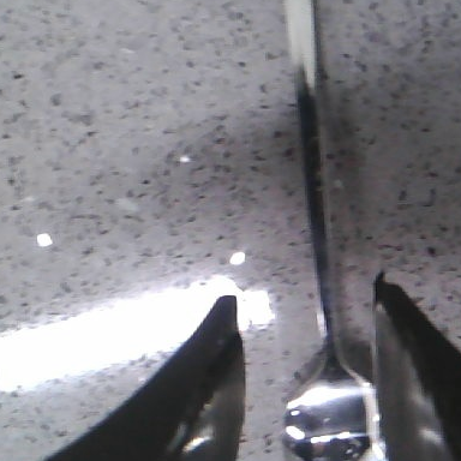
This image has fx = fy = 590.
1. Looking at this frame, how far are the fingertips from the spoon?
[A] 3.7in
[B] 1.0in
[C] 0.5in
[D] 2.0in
A
